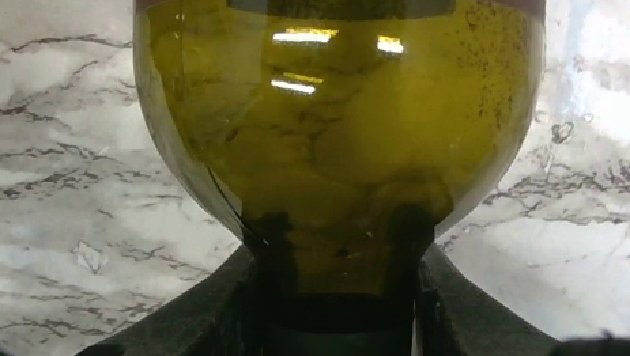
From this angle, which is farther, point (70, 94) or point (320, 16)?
point (70, 94)

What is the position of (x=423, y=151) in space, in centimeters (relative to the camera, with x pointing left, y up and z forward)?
(-1.7, 0.4, 9.3)

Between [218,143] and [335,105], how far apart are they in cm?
2.0

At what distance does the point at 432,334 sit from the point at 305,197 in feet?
0.098

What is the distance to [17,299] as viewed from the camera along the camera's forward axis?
201mm

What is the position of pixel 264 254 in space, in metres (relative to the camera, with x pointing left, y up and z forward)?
(0.009, -0.014, 0.109)

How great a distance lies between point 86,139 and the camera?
7.73 inches

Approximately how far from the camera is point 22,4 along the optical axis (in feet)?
0.633

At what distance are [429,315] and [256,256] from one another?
35mm

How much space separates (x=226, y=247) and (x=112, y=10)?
0.278 feet

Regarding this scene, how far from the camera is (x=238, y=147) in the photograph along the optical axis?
94 millimetres

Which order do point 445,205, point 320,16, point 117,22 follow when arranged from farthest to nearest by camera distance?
1. point 117,22
2. point 445,205
3. point 320,16

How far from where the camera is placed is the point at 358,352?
0.105 m

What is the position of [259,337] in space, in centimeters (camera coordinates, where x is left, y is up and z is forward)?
(1.0, -3.0, 11.5)

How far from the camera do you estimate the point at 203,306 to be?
96mm

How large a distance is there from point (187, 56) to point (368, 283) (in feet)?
0.167

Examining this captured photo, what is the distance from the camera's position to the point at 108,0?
193 millimetres

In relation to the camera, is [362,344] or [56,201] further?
[56,201]

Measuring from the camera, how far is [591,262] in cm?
19.9

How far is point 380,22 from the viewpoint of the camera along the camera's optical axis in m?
0.083

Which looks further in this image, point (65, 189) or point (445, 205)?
point (65, 189)

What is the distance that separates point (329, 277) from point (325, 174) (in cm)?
2.3

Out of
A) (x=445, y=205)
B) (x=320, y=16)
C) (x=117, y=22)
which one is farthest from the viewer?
(x=117, y=22)
